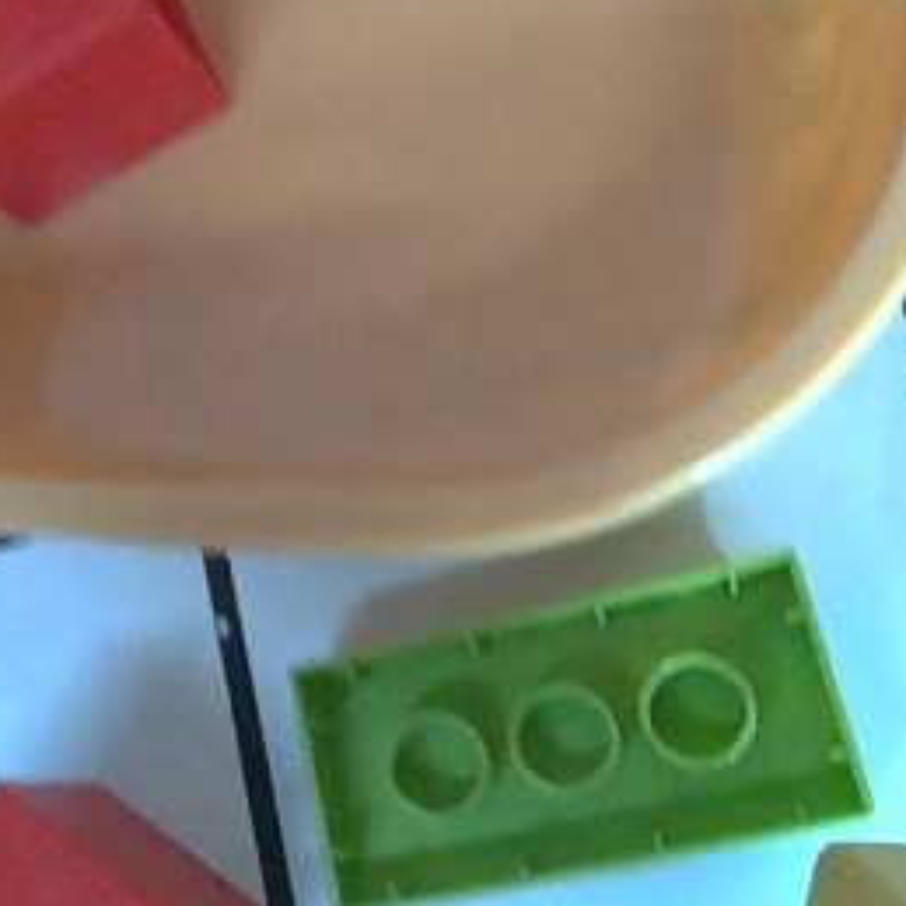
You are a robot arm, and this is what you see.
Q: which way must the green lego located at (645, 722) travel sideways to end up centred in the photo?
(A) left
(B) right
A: A
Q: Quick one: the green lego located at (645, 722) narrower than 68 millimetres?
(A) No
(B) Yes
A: B
